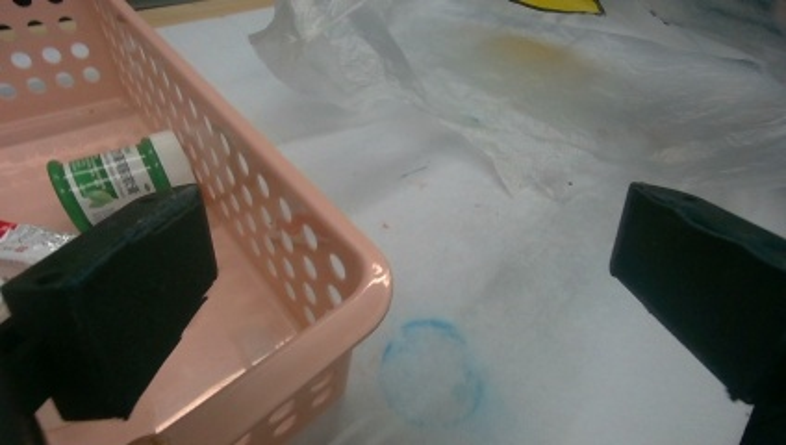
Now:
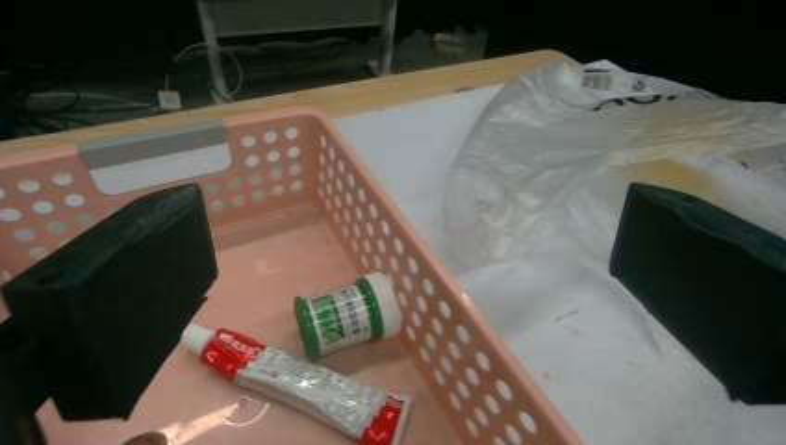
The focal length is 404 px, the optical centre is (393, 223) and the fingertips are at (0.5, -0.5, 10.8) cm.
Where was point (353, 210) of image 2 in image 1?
[145, 80]
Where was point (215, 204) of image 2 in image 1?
out of view
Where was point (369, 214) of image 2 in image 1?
[154, 73]
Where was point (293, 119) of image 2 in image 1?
out of view
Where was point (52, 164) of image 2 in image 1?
out of view
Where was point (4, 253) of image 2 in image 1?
out of view
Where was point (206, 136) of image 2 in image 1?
out of view
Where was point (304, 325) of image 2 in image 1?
[59, 191]
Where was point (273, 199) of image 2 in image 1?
[62, 92]
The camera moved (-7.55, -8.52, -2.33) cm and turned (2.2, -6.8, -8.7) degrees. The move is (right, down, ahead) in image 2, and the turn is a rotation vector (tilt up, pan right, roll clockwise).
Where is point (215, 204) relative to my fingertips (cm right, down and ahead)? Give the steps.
In image 1: out of view, so can't triangulate
Depth ≈ 28.6 cm
Right of the camera = (x - centre x) × depth / focal length = (215 - 393) × 28.6 / 404 = -12.6 cm
Down from the camera = (y - centre y) × depth / focal length = (204 - 223) × 28.6 / 404 = -1.3 cm
From the fingertips = (right, down, depth) - fingertips = (-12.6, -1.3, 28.6) - (0.5, -0.5, 10.8) = (-13.1, -0.8, 17.8) cm
Is that point where the fingertips would close? no
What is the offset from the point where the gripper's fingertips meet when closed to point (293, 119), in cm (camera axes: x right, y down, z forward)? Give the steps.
In image 1: out of view, so can't triangulate
Depth ≈ 27.6 cm
Right of the camera = (x - centre x) × depth / focal length = (293 - 393) × 27.6 / 404 = -6.8 cm
Down from the camera = (y - centre y) × depth / focal length = (119 - 223) × 27.6 / 404 = -7.1 cm
From the fingertips = (right, down, depth) - fingertips = (-6.8, -7.1, 27.6) - (0.5, -0.5, 10.8) = (-7.3, -6.6, 16.8) cm
Is that point where the fingertips would close? no
